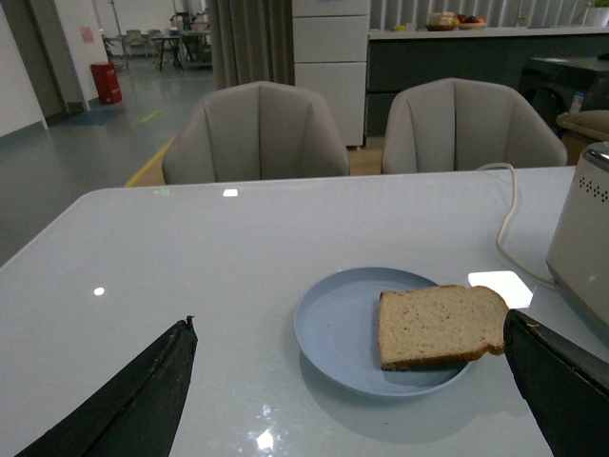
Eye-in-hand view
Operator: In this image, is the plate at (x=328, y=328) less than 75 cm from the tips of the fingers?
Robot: Yes.
